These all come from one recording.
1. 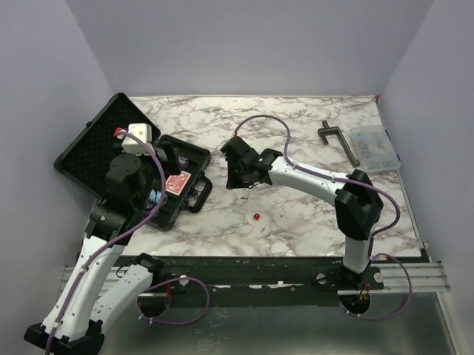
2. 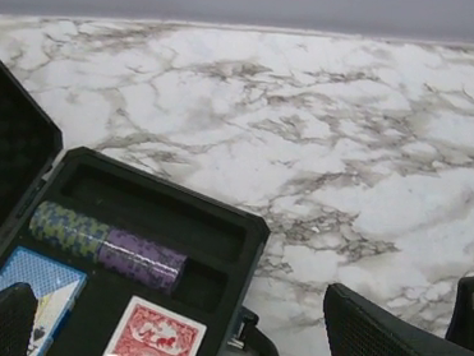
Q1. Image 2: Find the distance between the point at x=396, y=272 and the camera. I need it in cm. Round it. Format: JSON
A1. {"answer_cm": 52}

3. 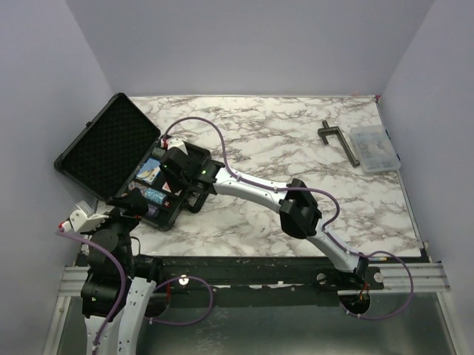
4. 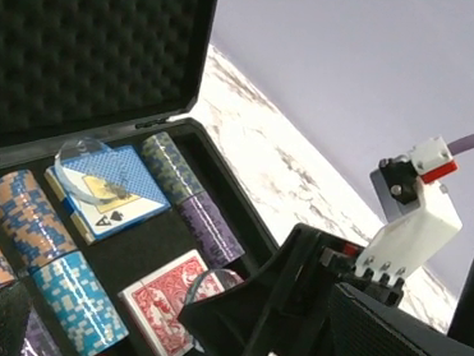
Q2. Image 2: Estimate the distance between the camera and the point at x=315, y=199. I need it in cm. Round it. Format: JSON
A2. {"answer_cm": 56}

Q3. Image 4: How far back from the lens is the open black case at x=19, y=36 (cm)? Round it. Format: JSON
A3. {"answer_cm": 35}

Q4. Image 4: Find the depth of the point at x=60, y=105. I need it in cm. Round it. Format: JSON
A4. {"answer_cm": 41}

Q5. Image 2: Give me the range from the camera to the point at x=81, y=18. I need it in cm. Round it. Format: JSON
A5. {"answer_cm": 67}

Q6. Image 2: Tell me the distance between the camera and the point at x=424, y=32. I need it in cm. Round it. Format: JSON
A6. {"answer_cm": 75}

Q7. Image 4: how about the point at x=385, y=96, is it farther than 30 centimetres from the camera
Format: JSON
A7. {"answer": true}

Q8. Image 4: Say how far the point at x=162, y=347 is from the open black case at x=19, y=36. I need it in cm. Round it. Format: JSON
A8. {"answer_cm": 25}

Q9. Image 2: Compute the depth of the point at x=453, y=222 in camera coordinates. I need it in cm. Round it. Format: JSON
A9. {"answer_cm": 57}

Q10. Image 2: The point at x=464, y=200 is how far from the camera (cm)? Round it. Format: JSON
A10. {"answer_cm": 59}

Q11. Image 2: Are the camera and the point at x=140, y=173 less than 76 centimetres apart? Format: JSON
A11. {"answer": true}

